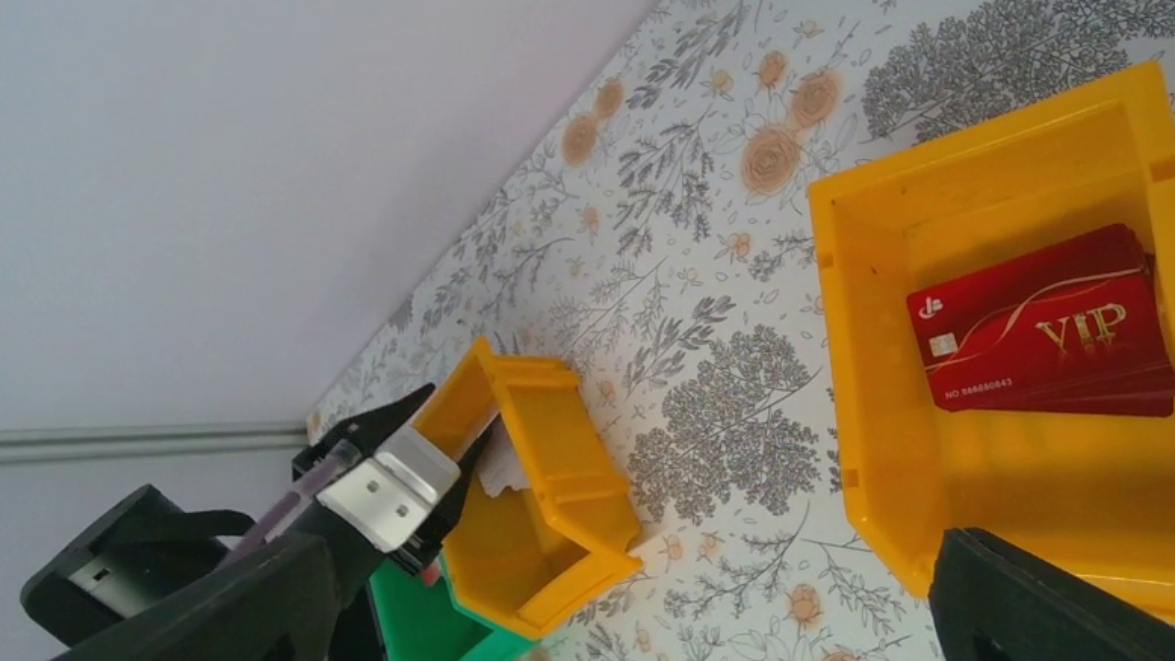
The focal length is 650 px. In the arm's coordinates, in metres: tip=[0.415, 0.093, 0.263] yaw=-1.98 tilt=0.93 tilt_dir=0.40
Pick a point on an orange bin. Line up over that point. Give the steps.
Orange bin: at (1124, 496)
Spot straight below the gripper: (1063, 474)
Error right in the image ≈ 0.020 m
Error up in the image ≈ -0.008 m
Image right, in the arm's axes = (cos(yaw), sin(yaw)) = (cos(-1.98), sin(-1.98)) = (-0.398, -0.917)
Image up, in the arm's axes = (-sin(yaw), cos(yaw)) = (0.917, -0.398)
Move = error right * image right + error up * image up = 0.020 * (-0.398, -0.917) + (-0.008) * (0.917, -0.398) = (-0.015, -0.015) m
Target = tip + move = (0.415, 0.093) + (-0.015, -0.015) = (0.400, 0.078) m
Distance to move = sqrt((-0.015)^2 + (-0.015)^2) = 0.021 m
Lined up before moving (within 0.02 m)? 0.021 >= 0.02, so no
